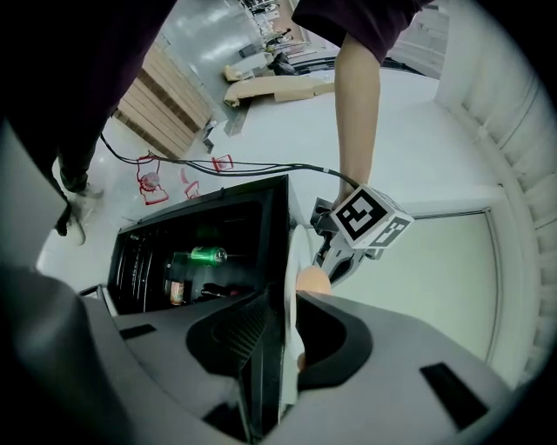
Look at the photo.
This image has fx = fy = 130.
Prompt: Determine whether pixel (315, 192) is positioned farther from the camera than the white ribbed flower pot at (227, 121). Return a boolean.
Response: no white ribbed flower pot in this image

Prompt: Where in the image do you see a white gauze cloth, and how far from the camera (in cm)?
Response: white gauze cloth not found

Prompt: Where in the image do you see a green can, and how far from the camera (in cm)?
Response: (206, 255), 38.4 centimetres

